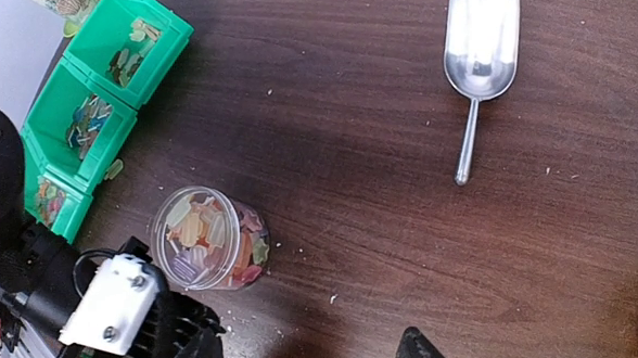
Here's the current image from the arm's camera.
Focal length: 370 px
If the jar at (211, 239) drifted to the left in the image, would it gain clearance from the metal scoop at (481, 58)? Yes.
To slide the metal scoop at (481, 58) away from the jar at (211, 239), which way do I push it, left or right, from the camera's view? Right.
